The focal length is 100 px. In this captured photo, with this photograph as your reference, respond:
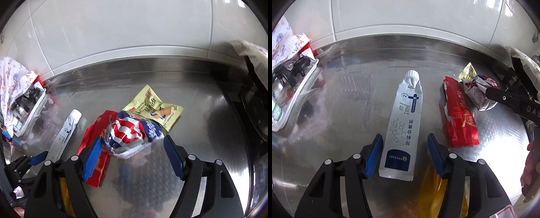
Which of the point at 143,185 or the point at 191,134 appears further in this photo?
the point at 191,134

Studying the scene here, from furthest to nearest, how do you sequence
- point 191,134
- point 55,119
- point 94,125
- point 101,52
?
point 101,52 > point 55,119 > point 94,125 > point 191,134

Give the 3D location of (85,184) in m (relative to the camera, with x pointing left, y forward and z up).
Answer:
(0.082, 0.127, -0.125)

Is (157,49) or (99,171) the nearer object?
(99,171)

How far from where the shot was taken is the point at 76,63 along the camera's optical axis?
29.3 cm

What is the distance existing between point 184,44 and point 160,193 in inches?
13.91

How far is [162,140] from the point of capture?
16.5cm

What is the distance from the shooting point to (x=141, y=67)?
29.7cm

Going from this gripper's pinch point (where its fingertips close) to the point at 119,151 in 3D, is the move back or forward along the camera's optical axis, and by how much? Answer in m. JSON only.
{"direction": "back", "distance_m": 0.024}

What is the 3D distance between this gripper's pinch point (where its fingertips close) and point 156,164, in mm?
60

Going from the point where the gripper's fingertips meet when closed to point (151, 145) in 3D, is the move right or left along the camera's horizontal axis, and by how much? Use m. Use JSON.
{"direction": "right", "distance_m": 0.028}

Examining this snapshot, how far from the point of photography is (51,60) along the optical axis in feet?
0.89

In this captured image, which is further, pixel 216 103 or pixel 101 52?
pixel 101 52

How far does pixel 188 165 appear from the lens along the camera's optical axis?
0.213 feet

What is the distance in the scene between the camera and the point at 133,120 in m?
0.12

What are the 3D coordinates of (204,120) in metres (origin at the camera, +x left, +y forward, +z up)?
(-0.146, 0.174, -0.021)

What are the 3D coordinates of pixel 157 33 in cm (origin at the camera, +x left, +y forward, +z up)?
(-6.5, 21.6, 21.0)

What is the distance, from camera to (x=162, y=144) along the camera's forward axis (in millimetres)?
161

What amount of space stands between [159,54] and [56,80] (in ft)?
1.38

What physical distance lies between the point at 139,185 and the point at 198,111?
0.602 ft

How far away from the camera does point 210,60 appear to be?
243 mm

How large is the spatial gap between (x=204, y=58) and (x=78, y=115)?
0.40 metres

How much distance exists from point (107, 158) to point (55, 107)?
0.851 feet

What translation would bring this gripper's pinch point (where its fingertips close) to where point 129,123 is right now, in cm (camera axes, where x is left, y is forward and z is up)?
(0.6, -0.9, 2.2)

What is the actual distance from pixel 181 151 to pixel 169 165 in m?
0.08

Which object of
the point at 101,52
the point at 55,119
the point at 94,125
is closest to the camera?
the point at 94,125

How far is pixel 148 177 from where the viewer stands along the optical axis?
13.0cm
